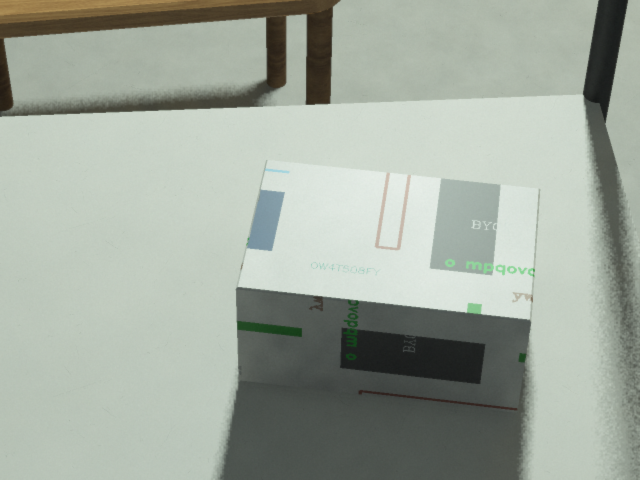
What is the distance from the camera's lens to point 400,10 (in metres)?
2.479

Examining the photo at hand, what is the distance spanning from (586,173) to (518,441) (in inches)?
6.67

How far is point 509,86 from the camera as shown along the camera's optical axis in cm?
236.4

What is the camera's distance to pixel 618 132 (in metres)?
2.300

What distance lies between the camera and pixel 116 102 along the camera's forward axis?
2328 millimetres

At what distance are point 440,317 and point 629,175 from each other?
1611mm

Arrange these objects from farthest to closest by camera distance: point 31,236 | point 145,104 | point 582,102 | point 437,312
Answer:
1. point 145,104
2. point 582,102
3. point 31,236
4. point 437,312

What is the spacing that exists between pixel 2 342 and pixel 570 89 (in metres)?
1.716

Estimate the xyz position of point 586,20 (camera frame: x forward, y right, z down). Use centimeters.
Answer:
(246.9, 39.2, -32.3)

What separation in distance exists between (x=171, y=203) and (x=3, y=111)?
1.564 m

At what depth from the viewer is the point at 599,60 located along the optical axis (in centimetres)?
83.4

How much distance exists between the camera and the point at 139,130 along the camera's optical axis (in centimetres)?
83.4

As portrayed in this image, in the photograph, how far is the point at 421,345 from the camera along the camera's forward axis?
69.0 cm

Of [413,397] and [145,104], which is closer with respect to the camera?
[413,397]

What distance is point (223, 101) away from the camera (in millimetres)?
2333

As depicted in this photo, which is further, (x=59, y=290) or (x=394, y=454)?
(x=59, y=290)

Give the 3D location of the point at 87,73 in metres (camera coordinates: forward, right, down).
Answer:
(2.370, -0.328, -0.235)
